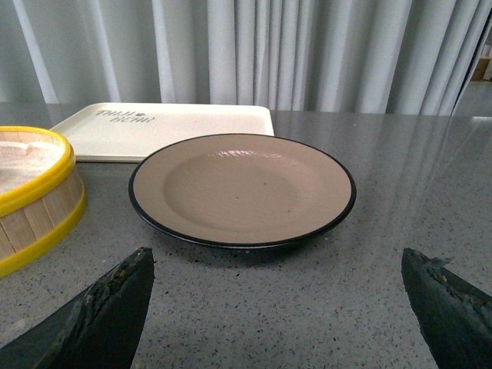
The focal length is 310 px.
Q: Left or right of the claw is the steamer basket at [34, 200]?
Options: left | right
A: left
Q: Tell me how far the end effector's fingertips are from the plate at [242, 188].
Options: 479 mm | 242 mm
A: 242 mm
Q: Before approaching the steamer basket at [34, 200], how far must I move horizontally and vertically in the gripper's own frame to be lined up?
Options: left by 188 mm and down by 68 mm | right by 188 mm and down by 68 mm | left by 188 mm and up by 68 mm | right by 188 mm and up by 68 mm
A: left by 188 mm and down by 68 mm
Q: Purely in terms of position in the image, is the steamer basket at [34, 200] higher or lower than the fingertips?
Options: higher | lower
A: higher
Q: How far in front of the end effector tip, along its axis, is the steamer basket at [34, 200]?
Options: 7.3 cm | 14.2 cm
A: 14.2 cm
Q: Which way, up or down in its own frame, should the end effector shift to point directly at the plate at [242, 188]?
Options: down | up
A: down
